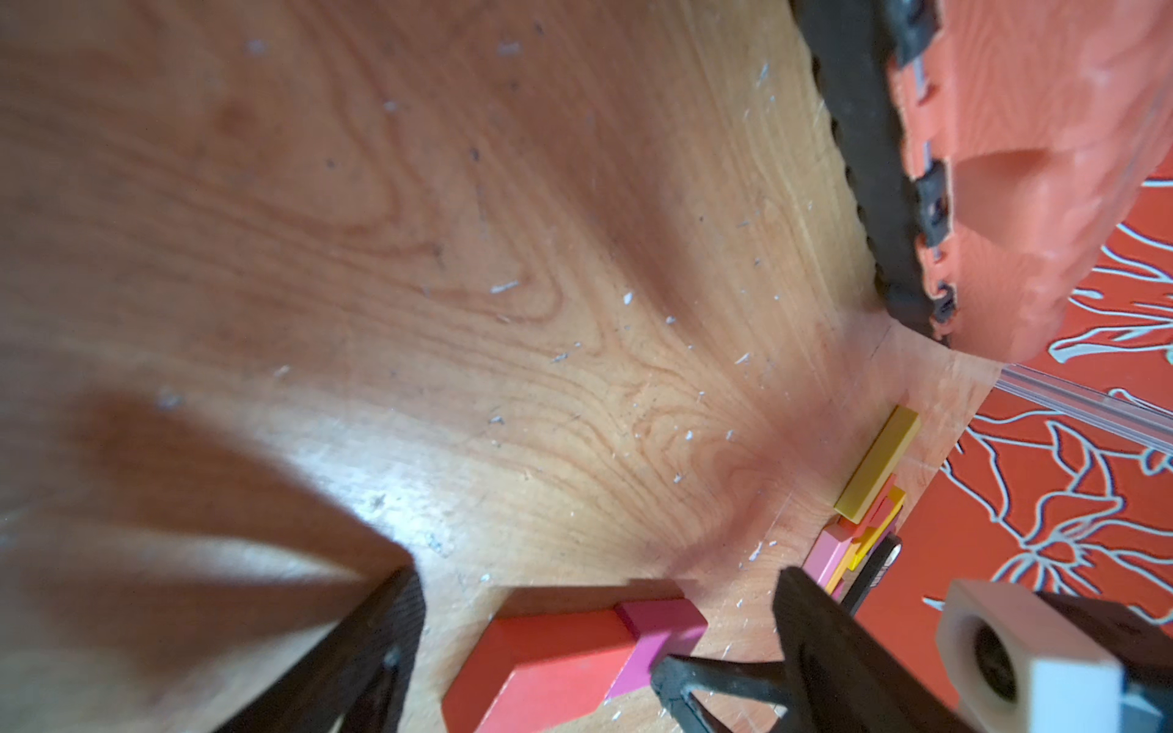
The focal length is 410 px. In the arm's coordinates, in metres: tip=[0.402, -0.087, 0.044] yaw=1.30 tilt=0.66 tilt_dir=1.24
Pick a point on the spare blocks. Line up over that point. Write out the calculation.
Spare blocks: pixel (880, 463)
Going straight down, the gripper lands at: (539, 517)
Offset right in the picture ≈ 0.271 m
Offset up in the picture ≈ -0.122 m, ignoring height (the point only appears above the landing spot because of the viewpoint)
Picture right, in the arm's axes = (cos(yaw), sin(yaw)) = (cos(1.30), sin(1.30)) = (0.267, 0.964)
Picture up, in the arm's axes = (-sin(yaw), cos(yaw)) = (-0.964, 0.267)
Move = offset right · picture right + offset up · picture up = 0.271 · (0.267, 0.964) + (-0.122) · (-0.964, 0.267) = (0.190, 0.229) m
New position = tip + move = (0.402, -0.087) + (0.190, 0.229) = (0.592, 0.142) m
Distance to move = √(0.190² + 0.229²) = 0.298 m
Lined up already (within 0.02 m)? 0.298 ≥ 0.02, so no
